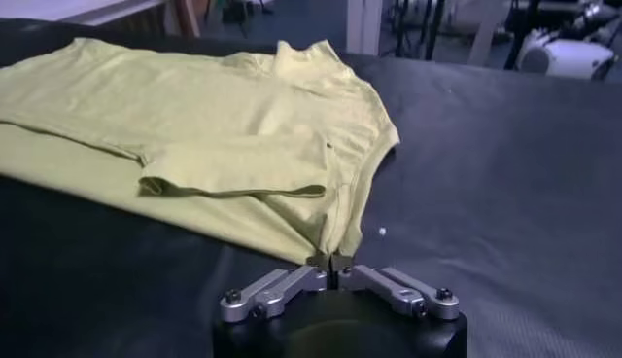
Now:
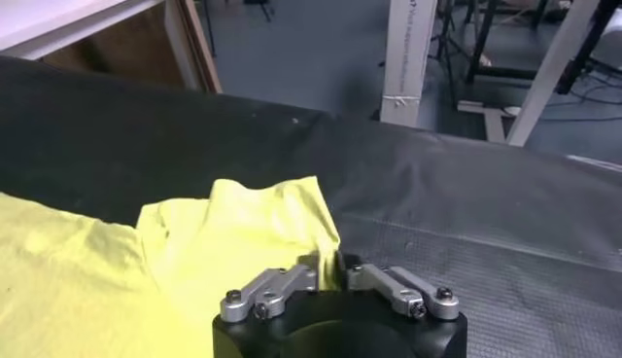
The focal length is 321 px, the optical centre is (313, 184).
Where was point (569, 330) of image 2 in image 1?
[408, 108]
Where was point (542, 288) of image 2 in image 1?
[400, 98]
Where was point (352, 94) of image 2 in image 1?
hidden
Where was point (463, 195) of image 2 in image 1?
[367, 71]
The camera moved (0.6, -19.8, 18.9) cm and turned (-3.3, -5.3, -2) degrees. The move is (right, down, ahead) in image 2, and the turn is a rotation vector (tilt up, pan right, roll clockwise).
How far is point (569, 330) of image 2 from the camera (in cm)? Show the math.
In image 1: (408, 108)
Lens distortion: small
Corrected for the turn = (408, 108) rotated by (3.3, 5.3, 2) degrees = (446, 89)
Disparity in y = 89 − 330 = -241 px
Pixels from centre = 89 − 184 = -95 px
Depth = (focal length × move down − pixels from centre × move ahead) / disparity = (321 × (-19.8) − (-95) × 18.9) / (-241) = (-6355.8 − (-1795.5)) / (-241) = -4560.3 / (-241) = 18.9 cm
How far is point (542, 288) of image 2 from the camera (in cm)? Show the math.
In image 1: (400, 98)
Lens distortion: small
Corrected for the turn = (400, 98) rotated by (3.3, 5.3, 2) degrees = (438, 79)
Disparity in y = 79 − 288 = -209 px
Pixels from centre = 79 − 184 = -105 px
Depth = (focal length × move down − pixels from centre × move ahead) / disparity = (321 × (-19.8) − (-105) × 18.9) / (-209) = (-6355.8 − (-1984.5)) / (-209) = -4371.3 / (-209) = 20.9 cm
